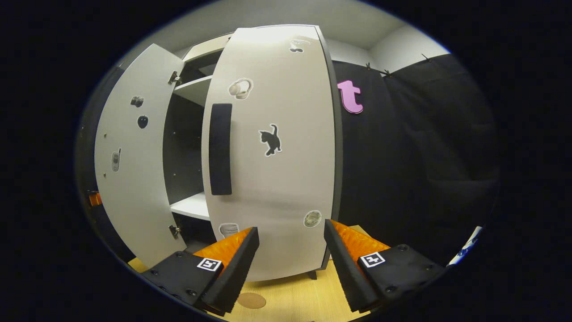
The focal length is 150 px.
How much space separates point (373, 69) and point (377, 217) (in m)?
1.372

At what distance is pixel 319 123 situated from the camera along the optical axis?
270 mm

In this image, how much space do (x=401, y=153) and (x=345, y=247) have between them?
1048mm

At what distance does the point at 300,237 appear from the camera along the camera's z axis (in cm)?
27.9

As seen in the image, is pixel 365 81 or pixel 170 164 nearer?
pixel 170 164

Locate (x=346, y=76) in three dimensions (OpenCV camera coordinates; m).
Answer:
(0.451, -0.746, 0.805)

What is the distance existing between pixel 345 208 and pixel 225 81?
0.931 metres

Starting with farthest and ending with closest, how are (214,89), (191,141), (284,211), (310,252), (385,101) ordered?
(385,101) > (191,141) > (310,252) > (284,211) > (214,89)

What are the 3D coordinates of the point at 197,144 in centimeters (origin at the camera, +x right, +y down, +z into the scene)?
(-39.4, -9.9, 53.8)

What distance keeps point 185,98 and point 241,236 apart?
58.8 cm

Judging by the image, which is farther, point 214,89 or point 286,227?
point 286,227

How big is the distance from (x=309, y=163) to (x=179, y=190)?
1.521 feet

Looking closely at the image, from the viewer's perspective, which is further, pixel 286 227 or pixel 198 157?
pixel 198 157

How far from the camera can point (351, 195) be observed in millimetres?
819

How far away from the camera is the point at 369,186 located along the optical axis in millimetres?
814

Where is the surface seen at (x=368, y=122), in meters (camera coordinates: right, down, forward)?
(0.547, -0.318, 0.799)

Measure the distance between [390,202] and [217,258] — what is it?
1.123 m

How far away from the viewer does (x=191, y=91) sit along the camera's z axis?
0.360m

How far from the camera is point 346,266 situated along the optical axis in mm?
64

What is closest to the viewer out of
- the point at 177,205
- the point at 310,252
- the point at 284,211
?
the point at 284,211

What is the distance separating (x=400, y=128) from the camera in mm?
764

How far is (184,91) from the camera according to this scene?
13.51 inches

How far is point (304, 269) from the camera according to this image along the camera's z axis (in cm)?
30.8
